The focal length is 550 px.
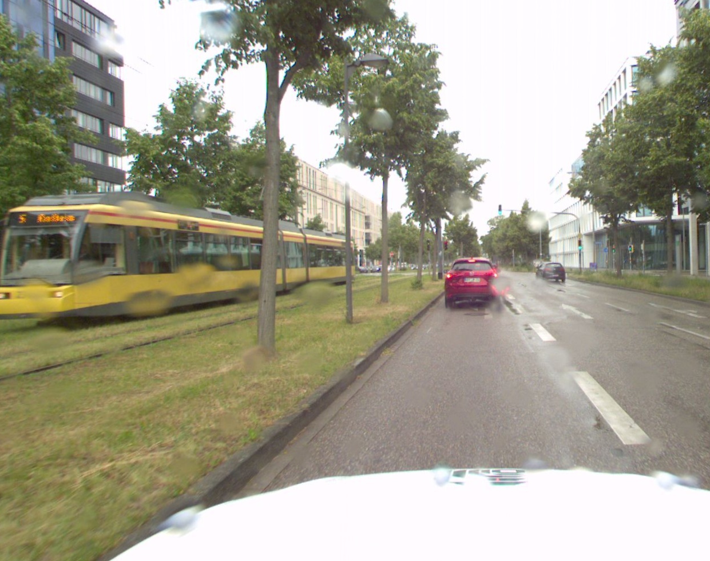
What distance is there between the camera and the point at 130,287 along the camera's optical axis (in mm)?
15958

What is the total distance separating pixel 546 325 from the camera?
12.4m

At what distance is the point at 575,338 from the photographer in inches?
396

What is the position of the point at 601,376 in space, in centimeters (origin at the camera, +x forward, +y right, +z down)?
(677, 322, 124)

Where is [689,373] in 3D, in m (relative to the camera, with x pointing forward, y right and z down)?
(6.52, 4.33, 1.21)

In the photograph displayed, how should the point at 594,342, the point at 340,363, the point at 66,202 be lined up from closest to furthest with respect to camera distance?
the point at 340,363 → the point at 594,342 → the point at 66,202

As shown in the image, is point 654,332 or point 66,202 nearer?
point 654,332

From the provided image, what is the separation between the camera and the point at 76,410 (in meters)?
6.25

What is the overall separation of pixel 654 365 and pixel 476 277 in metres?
10.0

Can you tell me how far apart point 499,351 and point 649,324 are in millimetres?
5282

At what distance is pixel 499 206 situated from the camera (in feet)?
150

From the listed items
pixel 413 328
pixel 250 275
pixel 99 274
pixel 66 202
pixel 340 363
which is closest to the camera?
pixel 340 363

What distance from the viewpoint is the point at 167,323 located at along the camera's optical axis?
603 inches

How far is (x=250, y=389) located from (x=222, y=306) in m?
14.8

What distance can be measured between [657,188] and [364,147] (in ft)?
57.9

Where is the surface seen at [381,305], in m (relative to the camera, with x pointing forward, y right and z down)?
(17.46, 0.96, 0.76)

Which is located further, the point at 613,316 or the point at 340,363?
the point at 613,316

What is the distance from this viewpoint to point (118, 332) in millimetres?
13749

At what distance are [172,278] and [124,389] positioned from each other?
10.6 metres

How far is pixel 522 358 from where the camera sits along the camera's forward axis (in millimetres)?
8263

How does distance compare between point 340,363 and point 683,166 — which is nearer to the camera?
point 340,363

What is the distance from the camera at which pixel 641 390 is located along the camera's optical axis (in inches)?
228

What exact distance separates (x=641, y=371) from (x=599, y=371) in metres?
0.55
